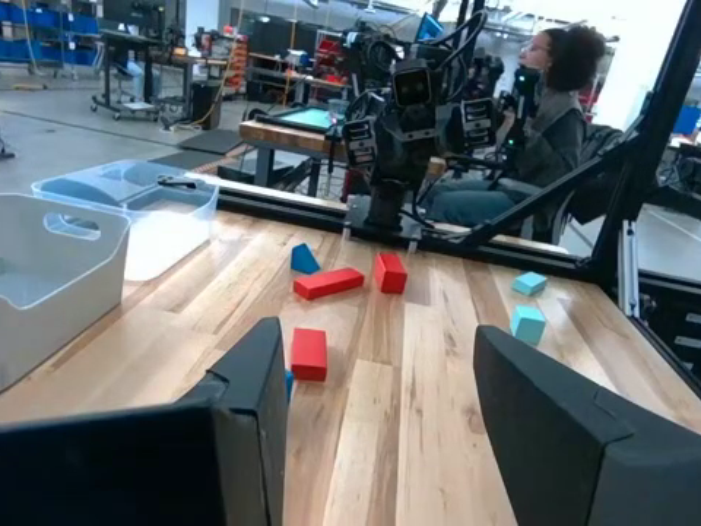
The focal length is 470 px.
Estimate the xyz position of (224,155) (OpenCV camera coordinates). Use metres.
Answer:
(-0.987, -0.844, 3.774)

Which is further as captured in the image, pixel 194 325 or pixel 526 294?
pixel 526 294

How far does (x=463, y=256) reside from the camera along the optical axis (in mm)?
764

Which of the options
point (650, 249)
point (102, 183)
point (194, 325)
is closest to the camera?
point (194, 325)

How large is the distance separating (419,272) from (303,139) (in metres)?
1.189

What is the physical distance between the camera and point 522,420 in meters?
0.076

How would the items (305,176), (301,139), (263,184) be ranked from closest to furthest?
(301,139) < (263,184) < (305,176)

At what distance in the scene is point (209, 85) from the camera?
14.657ft

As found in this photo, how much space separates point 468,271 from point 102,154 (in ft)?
12.364

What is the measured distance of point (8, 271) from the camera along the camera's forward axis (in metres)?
0.464

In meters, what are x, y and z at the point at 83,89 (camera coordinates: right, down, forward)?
(-2.841, -1.851, 5.170)

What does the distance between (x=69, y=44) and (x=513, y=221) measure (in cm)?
531.8

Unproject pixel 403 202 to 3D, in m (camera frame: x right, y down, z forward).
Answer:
(0.088, -0.098, 0.766)

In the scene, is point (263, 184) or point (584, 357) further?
point (263, 184)

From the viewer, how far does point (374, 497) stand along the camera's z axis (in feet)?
0.991

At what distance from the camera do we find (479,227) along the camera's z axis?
763 mm

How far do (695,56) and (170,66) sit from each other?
4718mm

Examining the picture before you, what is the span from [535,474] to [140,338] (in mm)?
413

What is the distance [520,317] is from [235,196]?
0.510 meters

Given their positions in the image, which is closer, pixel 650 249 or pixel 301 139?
pixel 301 139

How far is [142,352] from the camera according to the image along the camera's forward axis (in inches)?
15.93

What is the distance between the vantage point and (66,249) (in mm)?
462

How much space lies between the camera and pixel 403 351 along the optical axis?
47.1 centimetres
